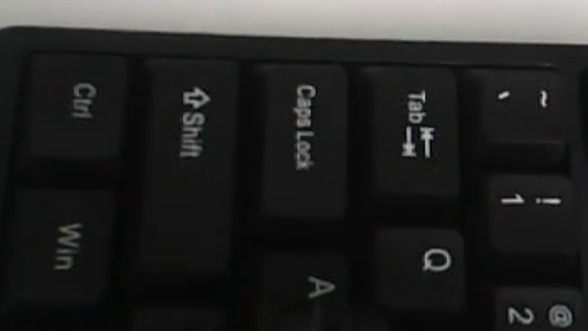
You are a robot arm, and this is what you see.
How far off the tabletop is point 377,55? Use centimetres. ~1.6 cm
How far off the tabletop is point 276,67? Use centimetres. ~1.8 cm
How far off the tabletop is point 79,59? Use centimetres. ~1.6 cm
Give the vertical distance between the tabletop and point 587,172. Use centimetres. ~1.9 cm
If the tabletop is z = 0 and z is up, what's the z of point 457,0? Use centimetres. ~0.0 cm
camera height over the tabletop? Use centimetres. ~14.9 cm
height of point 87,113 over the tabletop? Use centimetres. ~1.8 cm
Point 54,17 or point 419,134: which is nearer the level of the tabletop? point 54,17
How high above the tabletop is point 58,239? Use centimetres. ~1.8 cm
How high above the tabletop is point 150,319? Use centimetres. ~1.9 cm
